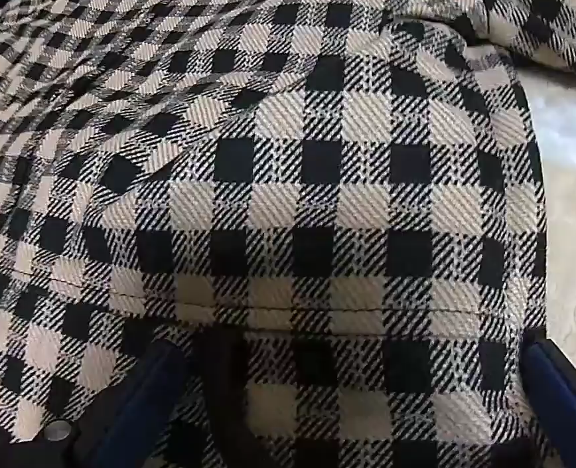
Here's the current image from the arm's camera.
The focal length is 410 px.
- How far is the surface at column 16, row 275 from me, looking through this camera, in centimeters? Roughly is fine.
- 13 centimeters.
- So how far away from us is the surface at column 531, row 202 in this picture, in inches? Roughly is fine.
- 4 inches.
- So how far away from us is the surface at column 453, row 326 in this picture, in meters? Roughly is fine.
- 0.09 meters.
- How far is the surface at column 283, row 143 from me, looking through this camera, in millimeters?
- 113 millimeters.
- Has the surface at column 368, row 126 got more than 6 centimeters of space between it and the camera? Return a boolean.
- True
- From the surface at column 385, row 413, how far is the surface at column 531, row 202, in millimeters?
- 71 millimeters.
